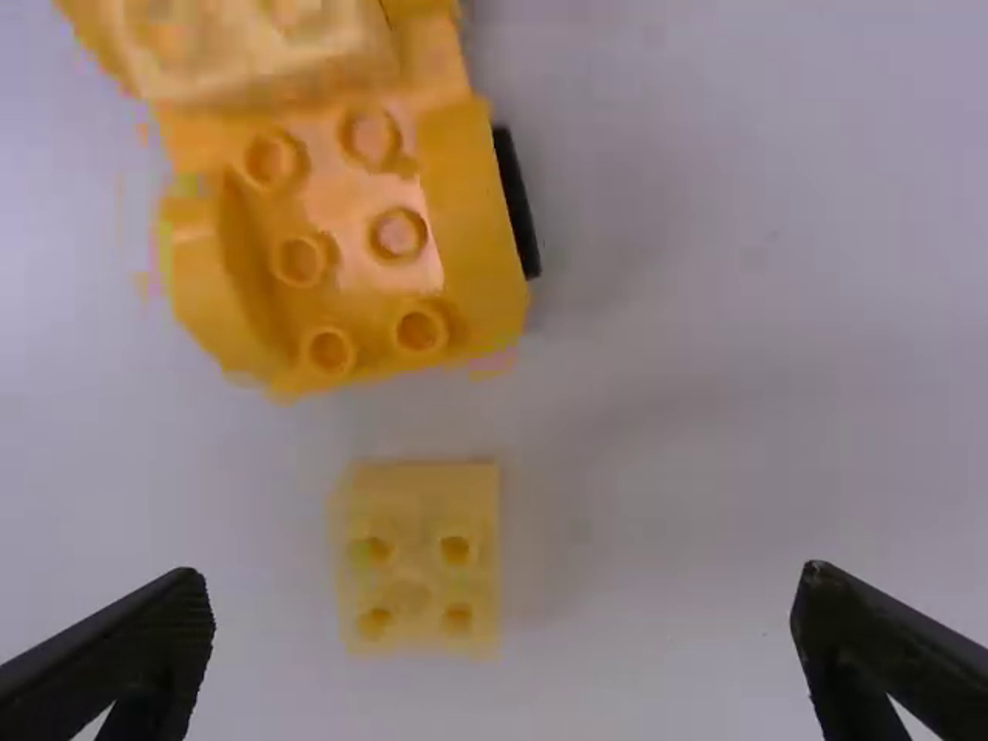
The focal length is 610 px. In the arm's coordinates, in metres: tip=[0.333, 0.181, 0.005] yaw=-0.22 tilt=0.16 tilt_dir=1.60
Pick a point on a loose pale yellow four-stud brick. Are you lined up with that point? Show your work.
Loose pale yellow four-stud brick: pixel (419, 558)
Where the gripper would land: (505, 510)
Gap right in the image ≈ -0.017 m
Gap up in the image ≈ -0.009 m
Image right, in the arm's axes = (cos(yaw), sin(yaw)) = (cos(-0.22), sin(-0.22)) = (0.976, -0.218)
Image up, in the arm's axes = (-sin(yaw), cos(yaw)) = (0.218, 0.976)
Move = gap right * image right + gap up * image up = -0.017 * (0.976, -0.218) + (-0.009) * (0.218, 0.976) = (-0.019, -0.005) m
Goal = tip + move = (0.333, 0.181) + (-0.019, -0.005) = (0.314, 0.176) m
Distance to move = sqrt((-0.019)^2 + (-0.005)^2) = 0.01965 m
Lined up (within 0.02 m)? 0.01965 < 0.02, so yes
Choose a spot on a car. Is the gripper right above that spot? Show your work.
Car: pixel (348, 263)
Where the gripper would land: (505, 510)
Gap right in the image ≈ -0.025 m
Gap up in the image ≈ 0.050 m
Image right, in the arm's axes = (cos(yaw), sin(yaw)) = (cos(-0.22), sin(-0.22)) = (0.976, -0.218)
Image up, in the arm's axes = (-sin(yaw), cos(yaw)) = (0.218, 0.976)
Move = gap right * image right + gap up * image up = -0.025 * (0.976, -0.218) + 0.050 * (0.218, 0.976) = (-0.014, 0.054) m
Goal = tip + move = (0.333, 0.181) + (-0.014, 0.054) = (0.319, 0.235) m
Distance to move = sqrt((-0.014)^2 + 0.054^2) = 0.056 m
Lined up (within 0.02 m)? 0.056 >= 0.02, so no
